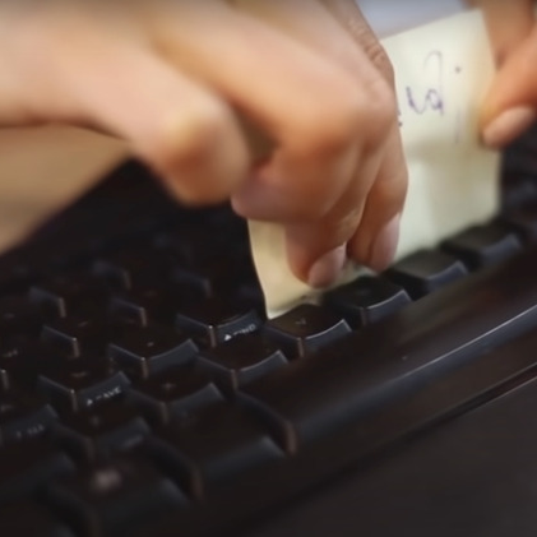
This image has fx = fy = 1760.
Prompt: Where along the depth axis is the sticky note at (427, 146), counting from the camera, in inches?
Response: 19.0

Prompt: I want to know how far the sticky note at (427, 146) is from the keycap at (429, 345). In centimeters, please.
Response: 7.7

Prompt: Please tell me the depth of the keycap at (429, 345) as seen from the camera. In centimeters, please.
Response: 42.6

